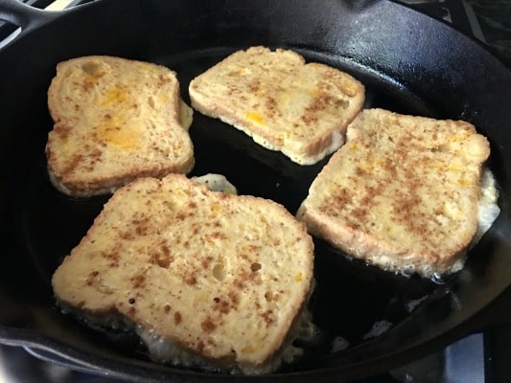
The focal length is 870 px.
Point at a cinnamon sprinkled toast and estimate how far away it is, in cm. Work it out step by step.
Position in the image: (195, 274)
Edges: (74, 249), (306, 297)
Size in pixels = sqrt((306 - 74)^2 + (297 - 249)^2) = 237 px
Real size ≈ 12.8 cm
Depth = focal length * real size / size in pixels = 870 * 12.8 / 237 = 47.0 cm
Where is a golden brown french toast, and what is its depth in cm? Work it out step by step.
Position in the image: (115, 124)
Edges: (48, 138), (190, 109)
Size in pixels = sqrt((190 - 48)^2 + (138 - 109)^2) = 145 px
Real size ≈ 9.2 cm
Depth = focal length * real size / size in pixels = 870 * 9.2 / 145 = 55.2 cm
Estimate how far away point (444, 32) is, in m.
0.583
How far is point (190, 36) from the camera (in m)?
0.632
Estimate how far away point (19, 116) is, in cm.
55.3
